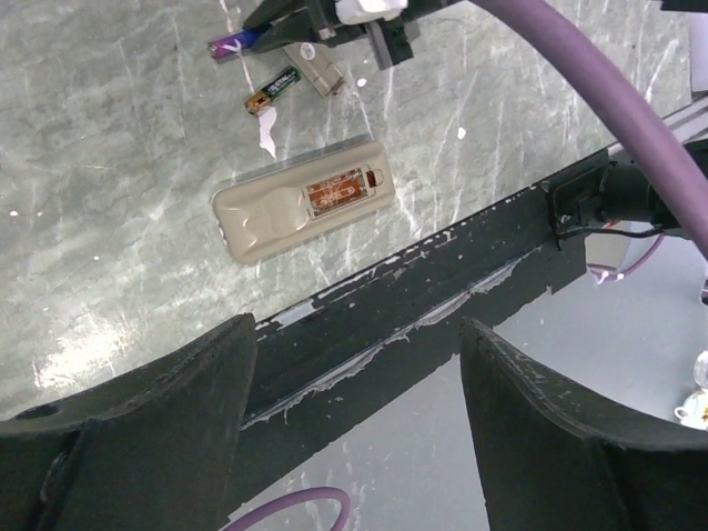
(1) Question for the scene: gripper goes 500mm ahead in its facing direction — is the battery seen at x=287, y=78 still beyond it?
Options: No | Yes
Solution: No
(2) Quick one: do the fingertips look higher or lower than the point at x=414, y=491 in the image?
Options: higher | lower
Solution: higher
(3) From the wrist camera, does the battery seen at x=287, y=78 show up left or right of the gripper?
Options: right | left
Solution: left
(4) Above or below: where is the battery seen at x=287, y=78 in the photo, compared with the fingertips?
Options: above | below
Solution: above
